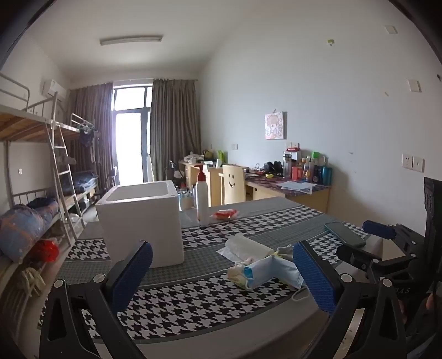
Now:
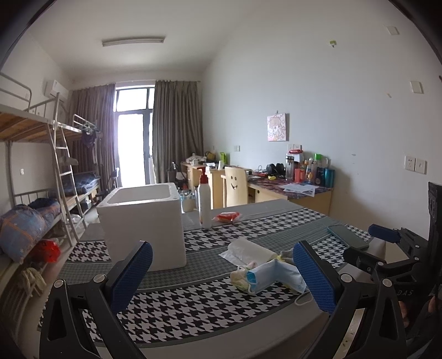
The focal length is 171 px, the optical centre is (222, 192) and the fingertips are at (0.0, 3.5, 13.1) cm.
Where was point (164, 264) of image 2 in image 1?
[162, 261]
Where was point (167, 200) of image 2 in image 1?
[165, 197]
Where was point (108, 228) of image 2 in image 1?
[107, 226]
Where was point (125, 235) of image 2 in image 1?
[123, 233]
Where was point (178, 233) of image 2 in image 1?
[175, 231]
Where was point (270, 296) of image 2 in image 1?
[267, 292]
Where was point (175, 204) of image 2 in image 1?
[173, 201]
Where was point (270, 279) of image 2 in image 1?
[267, 274]
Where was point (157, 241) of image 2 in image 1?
[156, 239]
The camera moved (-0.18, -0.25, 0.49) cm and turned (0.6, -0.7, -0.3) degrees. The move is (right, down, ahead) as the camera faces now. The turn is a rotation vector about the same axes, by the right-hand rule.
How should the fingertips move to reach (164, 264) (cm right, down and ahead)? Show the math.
Match in image 1: (162, 261)
Lens distortion: too large to triangulate
Depth by eye ≈ 33.0 cm
Right of the camera ≈ -12.6 cm
Down from the camera ≈ 15.7 cm
From the fingertips = (right, down, depth) - fingertips = (-12.6, 15.7, 33.0) - (0.0, 3.5, 13.1) = (-12.6, 12.2, 19.9) cm
Between the fingers? no
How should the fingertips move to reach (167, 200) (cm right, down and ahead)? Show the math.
Match in image 1: (165, 197)
Lens distortion: small
Corrected for the turn = (165, 197) rotated by (-0.6, 0.7, 0.3) degrees = (167, 198)
Disparity in y = 198 - 200 = -2 px, too small to triangulate
Depth by eye ≈ 30.4 cm
Right of the camera ≈ -10.2 cm
Down from the camera ≈ 1.6 cm
From the fingertips = (right, down, depth) - fingertips = (-10.2, 1.6, 30.4) - (0.0, 3.5, 13.1) = (-10.2, -1.9, 17.3) cm
Between the fingers? no
